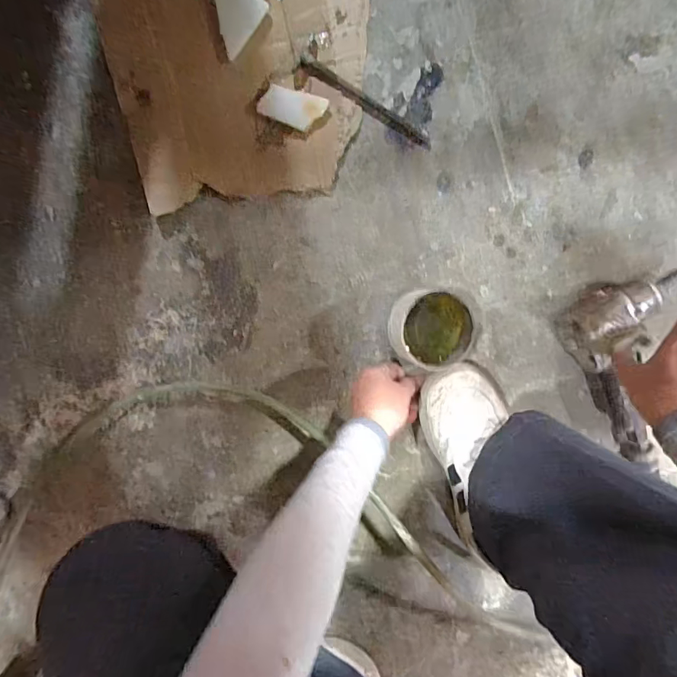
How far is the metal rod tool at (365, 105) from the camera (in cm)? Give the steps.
Edges: (299, 59), (430, 144)
Real size across the line of sight ≈ 16.3 cm
Size in the image = √((430 - 299)² + (144 - 59)²) = 156 px
Focal length ≈ 460 px
Depth = focal length × real size / size in the image = 460 × 16.3 / 156 = 48.1 cm
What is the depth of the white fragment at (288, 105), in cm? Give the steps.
Edges: (260, 97), (322, 117)
Real size across the line of sight ≈ 6.7 cm
Size in the image = √((322 - 260)² + (117 - 97)²) = 65 px
Depth = focal length × real size / size in the image = 460 × 6.7 / 65 = 47.4 cm
